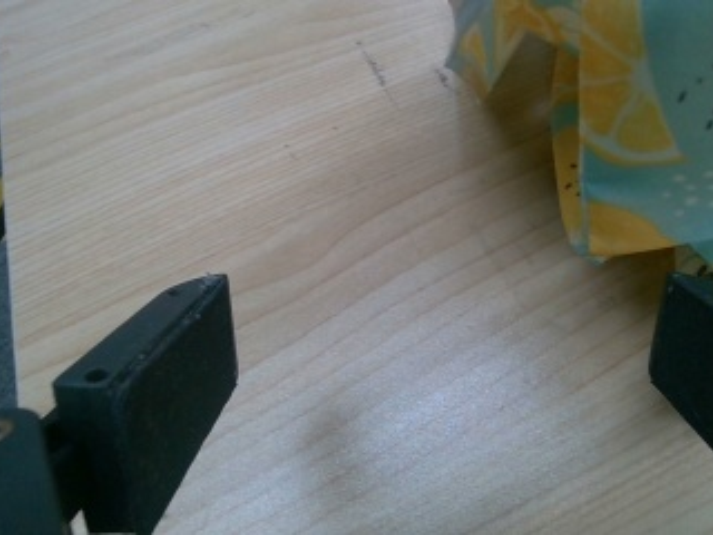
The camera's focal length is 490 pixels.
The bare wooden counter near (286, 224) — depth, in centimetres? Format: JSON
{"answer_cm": 16.6}
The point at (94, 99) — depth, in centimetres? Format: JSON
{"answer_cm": 21.5}
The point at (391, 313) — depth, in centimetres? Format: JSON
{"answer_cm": 14.4}
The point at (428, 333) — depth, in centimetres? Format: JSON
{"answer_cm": 13.9}
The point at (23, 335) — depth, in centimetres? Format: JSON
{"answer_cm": 16.7}
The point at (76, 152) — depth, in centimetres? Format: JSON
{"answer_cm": 20.2}
